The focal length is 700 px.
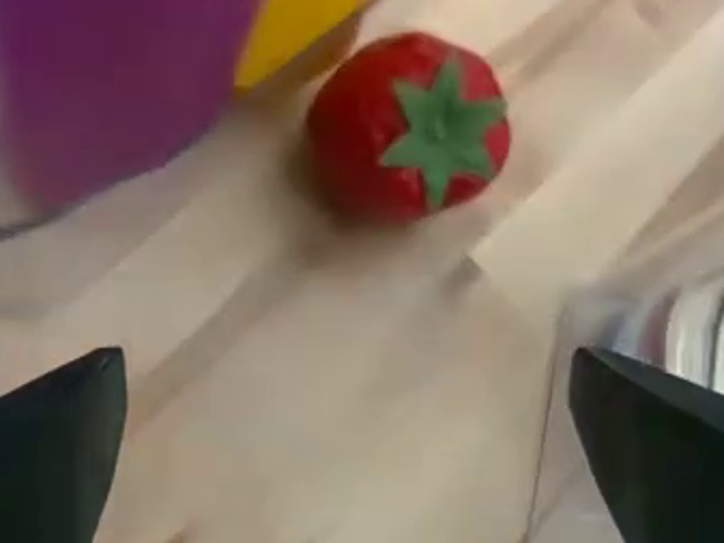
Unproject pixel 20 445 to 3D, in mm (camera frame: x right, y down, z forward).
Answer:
(-36, 18, 70)

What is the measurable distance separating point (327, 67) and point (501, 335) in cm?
12.3

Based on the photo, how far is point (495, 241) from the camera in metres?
0.28

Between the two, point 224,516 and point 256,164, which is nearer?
point 224,516

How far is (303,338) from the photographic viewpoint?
244 millimetres

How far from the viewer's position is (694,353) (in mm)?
305

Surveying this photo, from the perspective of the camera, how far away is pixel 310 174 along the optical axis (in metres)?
0.26

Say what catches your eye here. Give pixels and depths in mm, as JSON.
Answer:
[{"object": "purple bottle", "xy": [104, 9], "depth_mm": 123}]

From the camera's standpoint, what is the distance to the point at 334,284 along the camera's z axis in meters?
0.25

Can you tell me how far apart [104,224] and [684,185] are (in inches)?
10.12

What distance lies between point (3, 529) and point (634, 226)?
0.29m

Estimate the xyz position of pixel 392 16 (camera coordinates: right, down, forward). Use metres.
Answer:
(0.012, -0.111, 0.301)

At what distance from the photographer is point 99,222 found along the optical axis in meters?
0.23

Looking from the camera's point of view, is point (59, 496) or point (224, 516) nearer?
point (59, 496)

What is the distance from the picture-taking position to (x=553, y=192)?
11.95 inches

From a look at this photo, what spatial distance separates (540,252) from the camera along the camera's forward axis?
29.2 centimetres

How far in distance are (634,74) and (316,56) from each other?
17.5cm

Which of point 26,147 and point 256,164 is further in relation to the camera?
point 256,164
